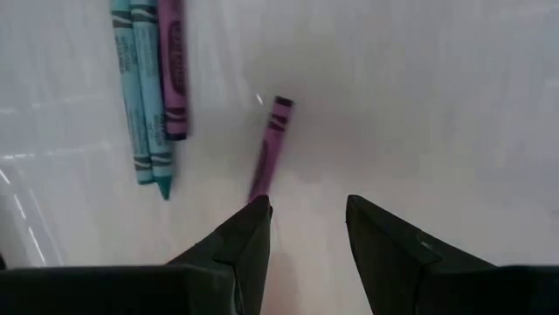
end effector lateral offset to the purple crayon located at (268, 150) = 0.016m to the left
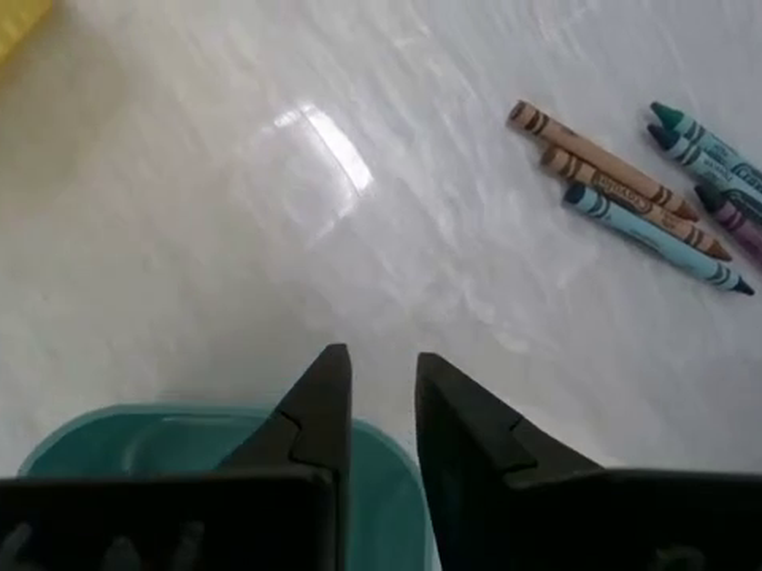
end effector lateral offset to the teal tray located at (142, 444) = 0.080m to the left
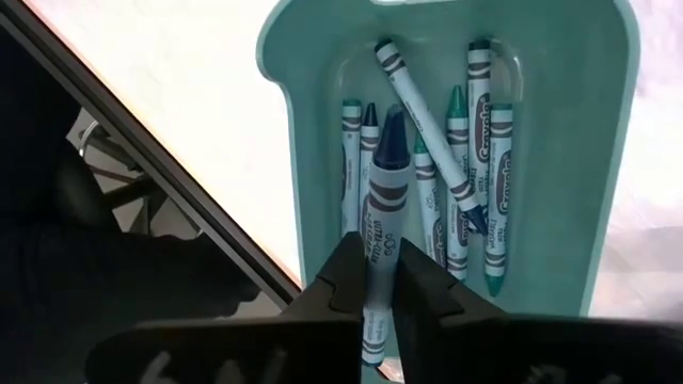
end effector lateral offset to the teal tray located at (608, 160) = 0.060m to the right
